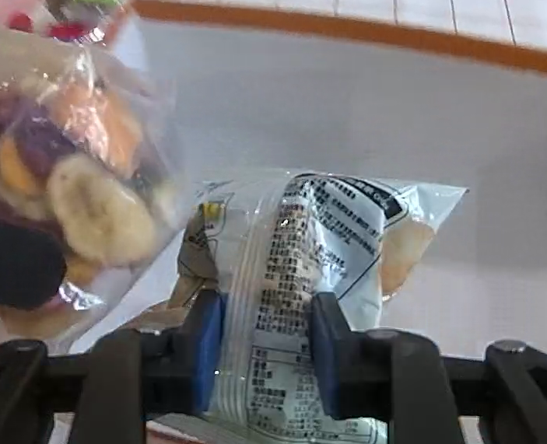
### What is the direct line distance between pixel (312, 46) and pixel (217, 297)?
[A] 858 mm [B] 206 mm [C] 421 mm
B

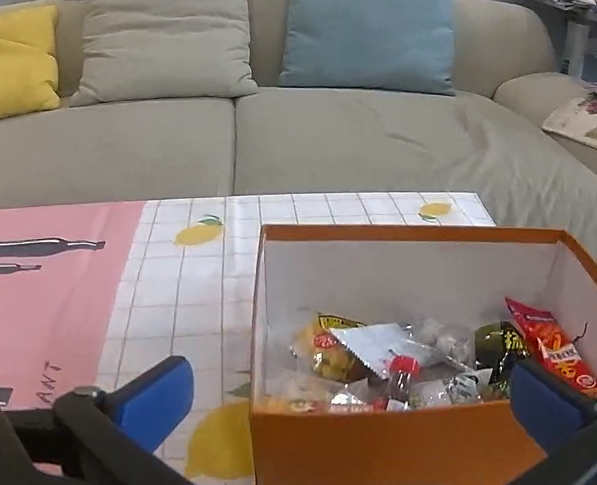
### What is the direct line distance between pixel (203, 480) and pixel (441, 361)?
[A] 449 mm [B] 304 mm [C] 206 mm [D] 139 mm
C

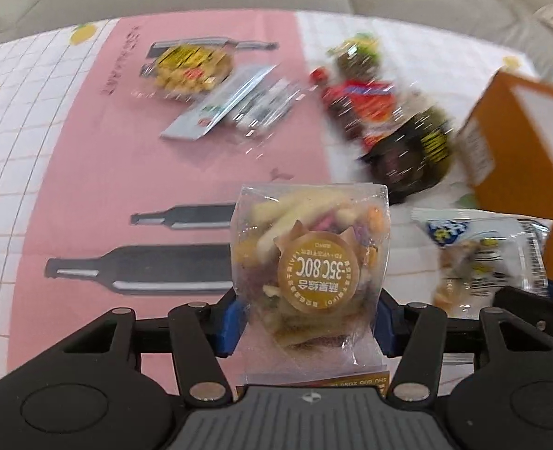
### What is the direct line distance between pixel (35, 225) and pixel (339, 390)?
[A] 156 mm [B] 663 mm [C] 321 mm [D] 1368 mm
C

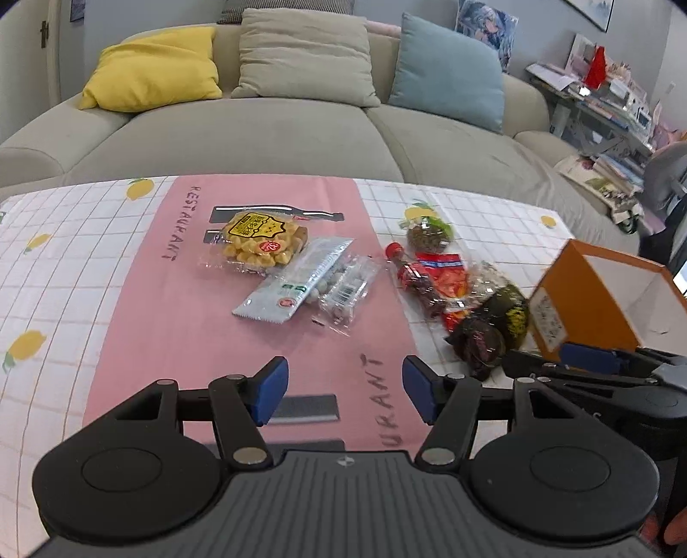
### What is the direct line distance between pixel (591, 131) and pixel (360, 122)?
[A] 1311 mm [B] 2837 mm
A

